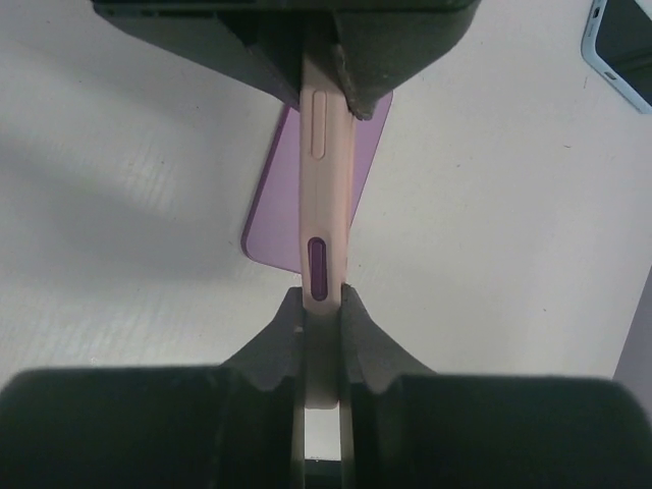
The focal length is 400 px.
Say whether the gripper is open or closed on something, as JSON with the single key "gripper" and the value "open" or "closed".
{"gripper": "closed"}

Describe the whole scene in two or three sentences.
A dark gripper holds a peach-pink phone case edge-on above a whitish surface. A flat purple object with rounded corners, like a phone or its case, lies beneath it. Part of a phone-like object with a pale blue edge and a dark face shows in the top right corner.

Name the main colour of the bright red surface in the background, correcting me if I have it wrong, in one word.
White

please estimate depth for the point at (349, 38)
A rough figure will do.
7 centimeters

